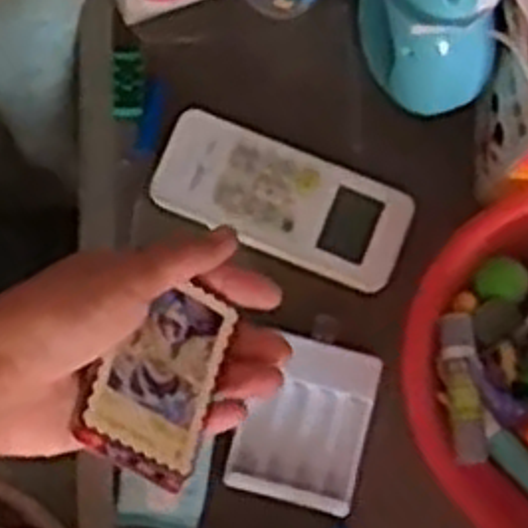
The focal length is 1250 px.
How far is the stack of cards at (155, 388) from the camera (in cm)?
49.5
